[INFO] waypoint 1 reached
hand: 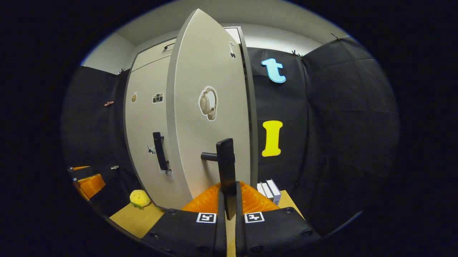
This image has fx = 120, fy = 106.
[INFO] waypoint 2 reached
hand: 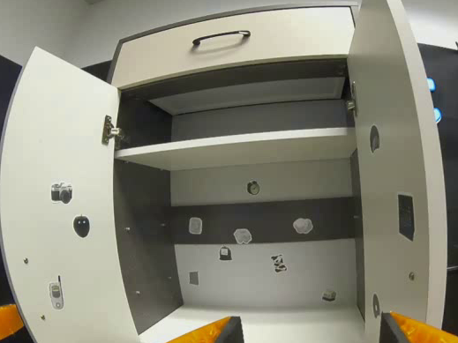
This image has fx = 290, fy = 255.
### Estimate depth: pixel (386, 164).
8.0 cm

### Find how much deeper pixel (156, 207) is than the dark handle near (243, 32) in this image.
7.0 cm

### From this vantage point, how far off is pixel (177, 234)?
23.9 cm

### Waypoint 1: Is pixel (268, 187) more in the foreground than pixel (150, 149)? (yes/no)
no

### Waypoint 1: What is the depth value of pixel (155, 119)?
10.6 cm

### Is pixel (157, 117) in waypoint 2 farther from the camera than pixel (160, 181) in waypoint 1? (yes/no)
yes

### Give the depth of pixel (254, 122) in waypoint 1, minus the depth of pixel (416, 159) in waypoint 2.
4.6 cm

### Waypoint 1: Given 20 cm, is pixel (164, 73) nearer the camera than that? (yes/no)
yes

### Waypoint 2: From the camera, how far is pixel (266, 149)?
16.9 cm

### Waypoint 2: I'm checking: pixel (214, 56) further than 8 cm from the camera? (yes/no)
yes

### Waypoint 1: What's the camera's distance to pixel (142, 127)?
10.9 cm

